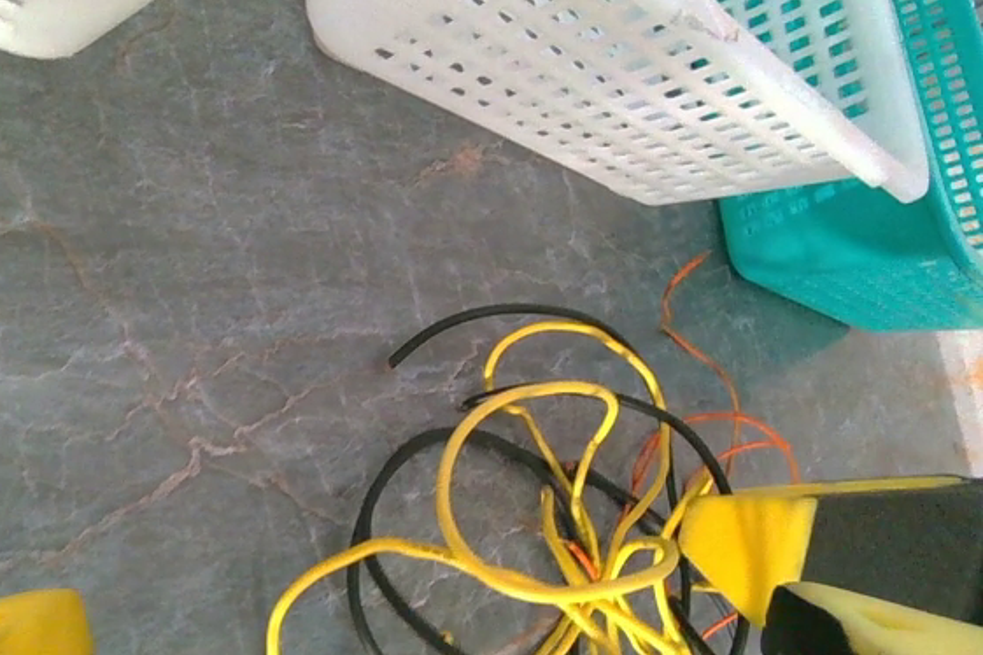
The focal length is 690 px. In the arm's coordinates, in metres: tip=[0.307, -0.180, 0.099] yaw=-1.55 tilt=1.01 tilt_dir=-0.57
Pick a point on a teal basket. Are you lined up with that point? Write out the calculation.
Teal basket: at (880, 263)
Spot straight below the gripper: (176, 613)
Offset right in the image ≈ 0.283 m
Offset up in the image ≈ 0.148 m
Image right, in the arm's axes = (cos(yaw), sin(yaw)) = (cos(-1.55), sin(-1.55)) = (0.021, -1.000)
Image up, in the arm's axes = (-sin(yaw), cos(yaw)) = (1.000, 0.021)
Move = offset right × image right + offset up × image up = 0.283 × (0.021, -1.000) + 0.148 × (1.000, 0.021) = (0.154, -0.280) m
Goal = tip + move = (0.307, -0.180) + (0.154, -0.280) = (0.461, -0.460) m
Length of the move = √(0.154² + (-0.280)²) = 0.320 m
Lined up (within 0.02 m)? 0.320 ≥ 0.02, so no
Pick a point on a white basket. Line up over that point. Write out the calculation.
White basket: at (600, 56)
Spot straight below the gripper: (176, 613)
Offset right in the image ≈ 0.075 m
Offset up in the image ≈ 0.147 m
Image right, in the arm's axes = (cos(yaw), sin(yaw)) = (cos(-1.55), sin(-1.55)) = (0.021, -1.000)
Image up, in the arm's axes = (-sin(yaw), cos(yaw)) = (1.000, 0.021)
Move = offset right × image right + offset up × image up = 0.075 × (0.021, -1.000) + 0.147 × (1.000, 0.021) = (0.149, -0.072) m
Goal = tip + move = (0.307, -0.180) + (0.149, -0.072) = (0.456, -0.252) m
Length of the move = √(0.149² + (-0.072)²) = 0.165 m
Lined up to begin with (within 0.02 m)? 0.165 ≥ 0.02, so no
